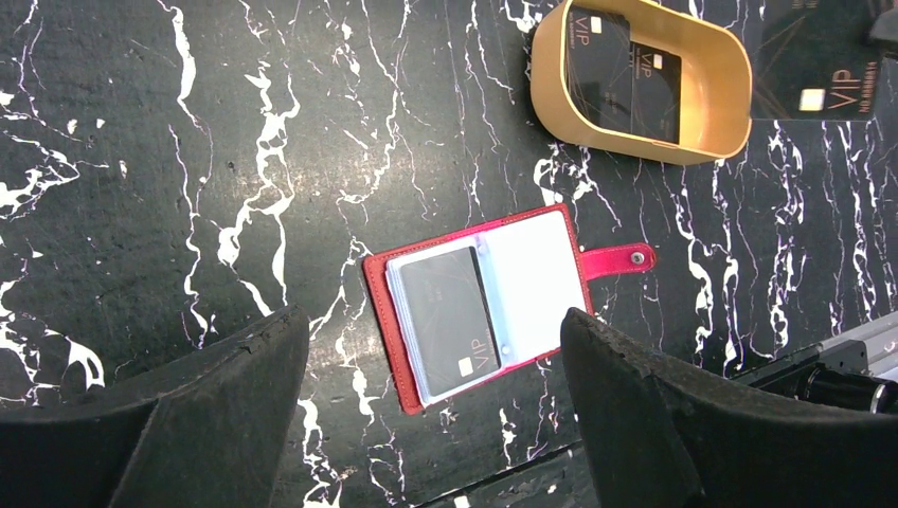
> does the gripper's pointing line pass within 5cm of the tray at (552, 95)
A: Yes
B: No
B: No
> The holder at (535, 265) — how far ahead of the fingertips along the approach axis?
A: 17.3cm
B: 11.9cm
B: 11.9cm
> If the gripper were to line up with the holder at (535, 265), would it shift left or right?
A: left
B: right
B: right
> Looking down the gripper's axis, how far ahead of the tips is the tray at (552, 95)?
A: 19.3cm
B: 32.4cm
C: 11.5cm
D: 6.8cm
A: 19.3cm
